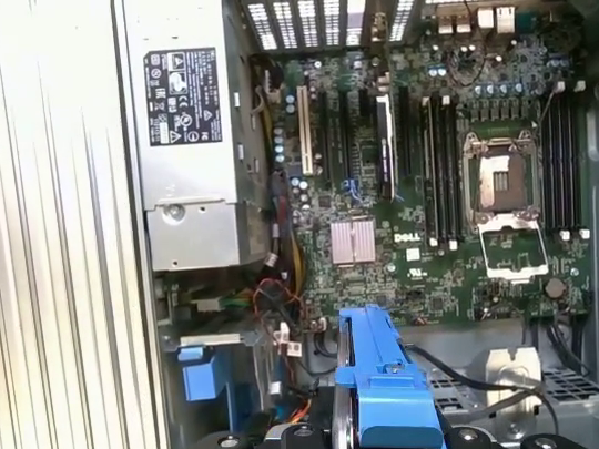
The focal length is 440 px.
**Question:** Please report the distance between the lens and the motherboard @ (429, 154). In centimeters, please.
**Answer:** 44.7 centimeters from the camera.

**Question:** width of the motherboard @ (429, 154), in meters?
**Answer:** About 0.307 meters, judging by the image.

